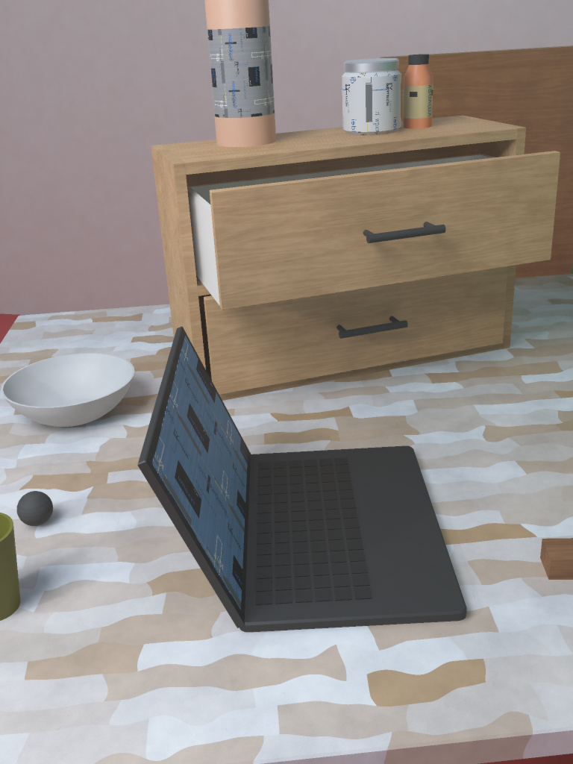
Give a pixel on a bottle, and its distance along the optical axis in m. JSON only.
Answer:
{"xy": [418, 93], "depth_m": 1.194}

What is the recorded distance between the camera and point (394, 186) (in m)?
1.01

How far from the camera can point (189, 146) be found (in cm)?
116.7

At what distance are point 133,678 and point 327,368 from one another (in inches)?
24.24

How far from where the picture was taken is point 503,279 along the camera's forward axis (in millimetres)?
1243

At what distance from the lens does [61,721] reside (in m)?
0.66

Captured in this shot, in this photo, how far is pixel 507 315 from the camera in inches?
50.67

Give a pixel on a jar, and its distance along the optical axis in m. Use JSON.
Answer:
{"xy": [371, 96], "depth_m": 1.148}

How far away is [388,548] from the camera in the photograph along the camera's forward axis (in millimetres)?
825

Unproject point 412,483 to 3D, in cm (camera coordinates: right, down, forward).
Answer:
(14.8, 11.9, 93.3)

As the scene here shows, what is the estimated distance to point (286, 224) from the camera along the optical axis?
98.7 centimetres

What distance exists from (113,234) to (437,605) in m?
3.56

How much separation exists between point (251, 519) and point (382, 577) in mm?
171

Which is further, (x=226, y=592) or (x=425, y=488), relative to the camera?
(x=425, y=488)

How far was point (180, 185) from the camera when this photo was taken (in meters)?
1.04

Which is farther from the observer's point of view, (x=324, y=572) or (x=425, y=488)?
(x=425, y=488)

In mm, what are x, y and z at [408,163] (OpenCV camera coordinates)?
(185, -332, 1208)

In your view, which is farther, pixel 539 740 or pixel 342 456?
pixel 342 456

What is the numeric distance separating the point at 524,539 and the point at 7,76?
3.74m
